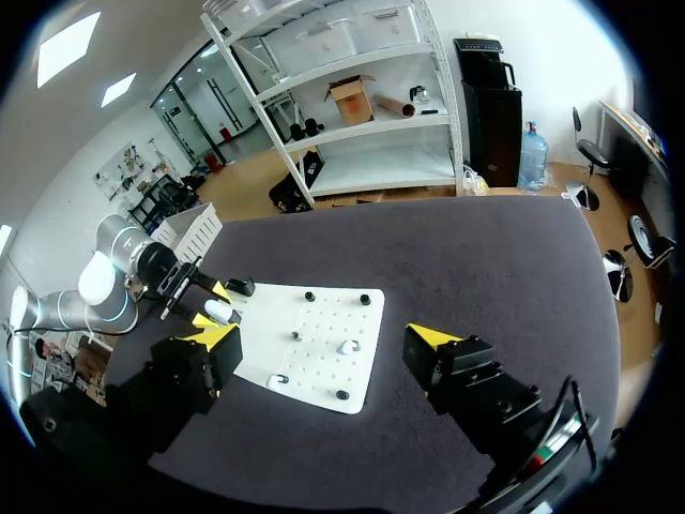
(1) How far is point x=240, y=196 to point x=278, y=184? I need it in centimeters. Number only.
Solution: 91
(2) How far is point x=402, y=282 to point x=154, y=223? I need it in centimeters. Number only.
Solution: 409
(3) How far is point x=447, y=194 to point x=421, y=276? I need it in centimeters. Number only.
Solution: 135
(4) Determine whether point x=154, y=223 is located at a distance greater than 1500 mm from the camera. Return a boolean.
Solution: true
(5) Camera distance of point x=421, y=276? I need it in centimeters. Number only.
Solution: 28
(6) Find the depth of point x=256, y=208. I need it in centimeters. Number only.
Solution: 222
